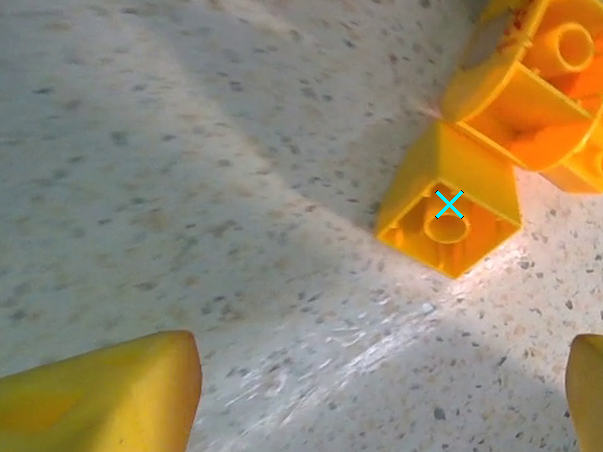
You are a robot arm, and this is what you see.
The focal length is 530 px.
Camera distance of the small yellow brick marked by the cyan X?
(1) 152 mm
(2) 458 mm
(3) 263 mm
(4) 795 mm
(1)

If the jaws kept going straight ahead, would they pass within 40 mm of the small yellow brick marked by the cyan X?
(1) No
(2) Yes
(2)

